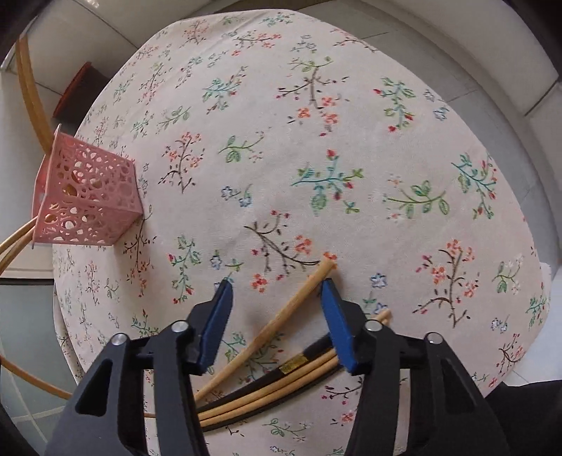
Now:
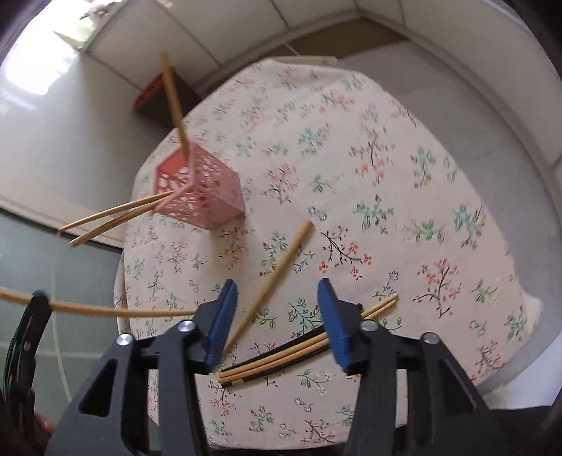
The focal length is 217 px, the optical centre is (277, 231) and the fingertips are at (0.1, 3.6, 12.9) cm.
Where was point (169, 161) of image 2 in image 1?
[43, 168]
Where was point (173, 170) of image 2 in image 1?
[44, 179]
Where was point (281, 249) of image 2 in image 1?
[193, 261]
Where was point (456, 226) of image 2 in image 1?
[463, 186]
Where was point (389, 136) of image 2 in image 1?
[335, 66]
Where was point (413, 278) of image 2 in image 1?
[411, 278]
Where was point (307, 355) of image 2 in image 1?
[270, 404]
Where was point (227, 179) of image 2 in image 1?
[114, 173]
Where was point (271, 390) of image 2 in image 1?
[238, 439]
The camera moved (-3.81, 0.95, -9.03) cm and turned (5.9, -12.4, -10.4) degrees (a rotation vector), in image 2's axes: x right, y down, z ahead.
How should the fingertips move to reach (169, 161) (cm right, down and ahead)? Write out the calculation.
Match in image 1: (43, 168)
Lens distortion: too large to triangulate
Estimated depth ≈ 24.8 cm
Right of the camera ≈ -14.0 cm
Down from the camera ≈ -9.2 cm
Offset = (right, down, depth) − fingertips = (-14.0, -9.2, 24.8) − (0.1, 3.6, 12.9) = (-14.1, -12.8, 11.9) cm
Would closing now pinch that exact spot? no
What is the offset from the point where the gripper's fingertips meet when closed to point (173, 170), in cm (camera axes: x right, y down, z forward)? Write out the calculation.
Match in image 1: (44, 179)
Lens distortion: too large to triangulate
Estimated depth ≈ 26.1 cm
Right of the camera ≈ -14.0 cm
Down from the camera ≈ -8.3 cm
Offset = (right, down, depth) − fingertips = (-14.0, -8.3, 26.1) − (0.1, 3.6, 12.9) = (-14.1, -11.9, 13.2) cm
Would closing now pinch that exact spot? no
